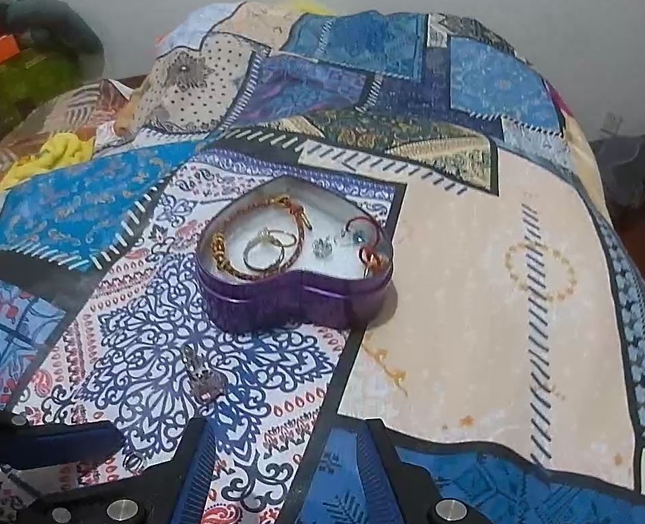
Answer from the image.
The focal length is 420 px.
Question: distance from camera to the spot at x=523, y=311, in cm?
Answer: It's 23 cm away.

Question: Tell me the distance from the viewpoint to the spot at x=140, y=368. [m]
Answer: About 0.19 m.

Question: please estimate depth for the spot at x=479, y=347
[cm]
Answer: Somewhere near 21 cm.

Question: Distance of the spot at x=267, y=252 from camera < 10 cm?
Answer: Nope.

